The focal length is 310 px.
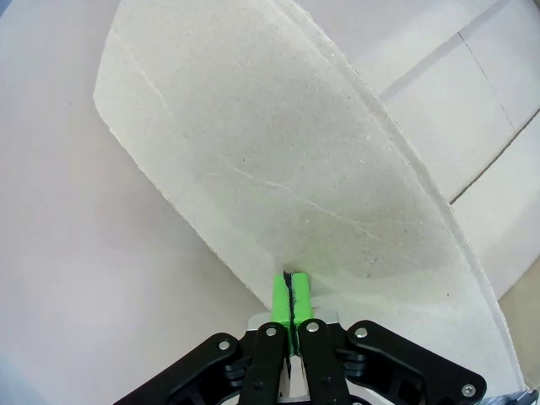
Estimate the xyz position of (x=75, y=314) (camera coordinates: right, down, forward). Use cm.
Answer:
(-17.2, 9.6, 22.1)

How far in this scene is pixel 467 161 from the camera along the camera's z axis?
0.191 metres

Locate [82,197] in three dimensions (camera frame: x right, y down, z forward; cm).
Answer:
(-13.7, -0.6, 19.6)

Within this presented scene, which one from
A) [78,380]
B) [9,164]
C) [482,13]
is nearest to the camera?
[482,13]

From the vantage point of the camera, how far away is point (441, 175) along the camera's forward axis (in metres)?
0.193

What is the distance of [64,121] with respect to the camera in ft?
0.599

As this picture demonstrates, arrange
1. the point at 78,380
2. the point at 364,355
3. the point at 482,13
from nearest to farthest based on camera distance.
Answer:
the point at 364,355
the point at 482,13
the point at 78,380

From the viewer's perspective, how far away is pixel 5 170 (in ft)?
0.623

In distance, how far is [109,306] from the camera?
0.218 m

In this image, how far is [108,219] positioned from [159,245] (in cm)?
4.3

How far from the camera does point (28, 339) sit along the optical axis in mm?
234

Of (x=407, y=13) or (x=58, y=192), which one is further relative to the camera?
(x=58, y=192)

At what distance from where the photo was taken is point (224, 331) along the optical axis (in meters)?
0.222

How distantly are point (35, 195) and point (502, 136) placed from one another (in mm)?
374

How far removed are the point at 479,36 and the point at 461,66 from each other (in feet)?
0.120

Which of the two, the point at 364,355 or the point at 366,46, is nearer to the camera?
the point at 364,355

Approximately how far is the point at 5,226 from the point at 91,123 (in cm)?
13.9

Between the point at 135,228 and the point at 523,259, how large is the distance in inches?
13.03

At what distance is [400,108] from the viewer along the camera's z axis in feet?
0.599

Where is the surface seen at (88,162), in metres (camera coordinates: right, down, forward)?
(-0.129, -0.031, 0.190)

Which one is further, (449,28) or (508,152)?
(508,152)

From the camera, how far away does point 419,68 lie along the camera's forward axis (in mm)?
176

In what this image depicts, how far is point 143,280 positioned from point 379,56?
0.229 metres
